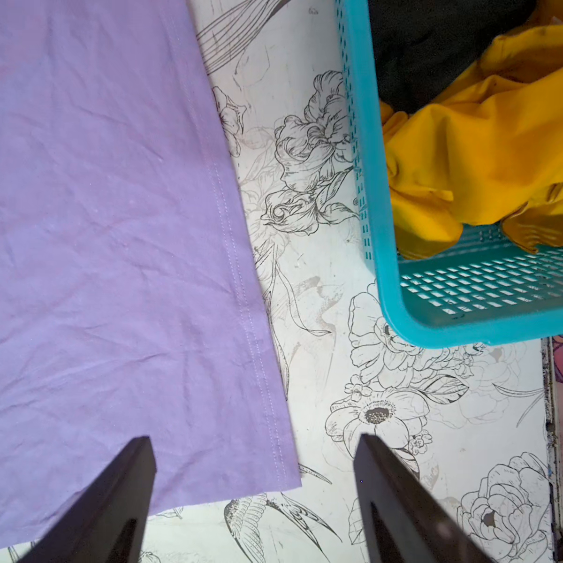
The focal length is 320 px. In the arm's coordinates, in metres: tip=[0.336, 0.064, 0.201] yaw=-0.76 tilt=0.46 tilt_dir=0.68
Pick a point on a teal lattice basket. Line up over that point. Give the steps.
Teal lattice basket: at (494, 312)
Going straight down, the gripper lands at: (244, 335)
Error right in the image ≈ 0.156 m
Error up in the image ≈ 0.029 m
Image right, in the arm's axes = (cos(yaw), sin(yaw)) = (cos(-0.76), sin(-0.76)) = (0.725, -0.689)
Image up, in the arm's axes = (-sin(yaw), cos(yaw)) = (0.689, 0.725)
Move = error right × image right + error up × image up = 0.156 × (0.725, -0.689) + 0.029 × (0.689, 0.725) = (0.133, -0.086) m
New position = tip + move = (0.336, 0.064) + (0.133, -0.086) = (0.469, -0.022) m
Distance to move = √(0.133² + (-0.086)²) = 0.158 m
Lined up before the move (within 0.02 m)? 0.158 ≥ 0.02, so no
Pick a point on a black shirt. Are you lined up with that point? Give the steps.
Black shirt: at (430, 43)
Going straight down, the gripper lands at: (244, 335)
Error right in the image ≈ 0.122 m
Error up in the image ≈ 0.196 m
Image right, in the arm's axes = (cos(yaw), sin(yaw)) = (cos(-0.76), sin(-0.76)) = (0.725, -0.689)
Image up, in the arm's axes = (-sin(yaw), cos(yaw)) = (0.689, 0.725)
Move = error right × image right + error up × image up = 0.122 × (0.725, -0.689) + 0.196 × (0.689, 0.725) = (0.223, 0.058) m
New position = tip + move = (0.336, 0.064) + (0.223, 0.058) = (0.559, 0.122) m
Distance to move = √(0.223² + 0.058²) = 0.230 m
Lined up (within 0.02 m)? 0.230 ≥ 0.02, so no
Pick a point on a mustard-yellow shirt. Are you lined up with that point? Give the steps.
Mustard-yellow shirt: at (519, 136)
Going straight down, the gripper lands at: (244, 335)
Error right in the image ≈ 0.165 m
Error up in the image ≈ 0.130 m
Image right, in the arm's axes = (cos(yaw), sin(yaw)) = (cos(-0.76), sin(-0.76)) = (0.725, -0.689)
Image up, in the arm's axes = (-sin(yaw), cos(yaw)) = (0.689, 0.725)
Move = error right × image right + error up × image up = 0.165 × (0.725, -0.689) + 0.130 × (0.689, 0.725) = (0.209, -0.019) m
New position = tip + move = (0.336, 0.064) + (0.209, -0.019) = (0.545, 0.045) m
Distance to move = √(0.209² + (-0.019)²) = 0.210 m
Lined up (within 0.02 m)? 0.210 ≥ 0.02, so no
